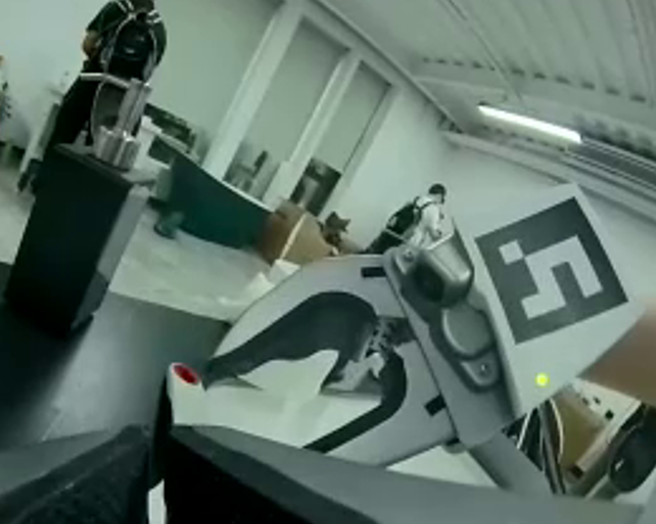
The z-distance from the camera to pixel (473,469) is 0.50 m.
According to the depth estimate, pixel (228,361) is 0.20 m from the camera.
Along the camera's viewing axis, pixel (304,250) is 4.11 m out.
